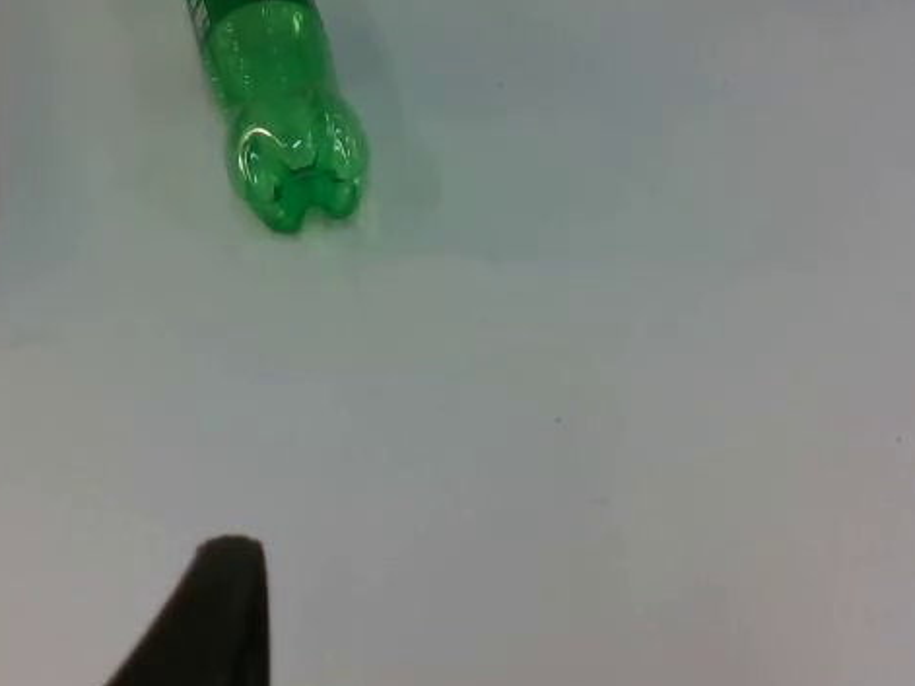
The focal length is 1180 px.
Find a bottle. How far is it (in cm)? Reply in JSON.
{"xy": [296, 152], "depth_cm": 48.7}
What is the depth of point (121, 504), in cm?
43.6
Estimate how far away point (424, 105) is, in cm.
57.0
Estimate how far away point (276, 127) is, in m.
0.493
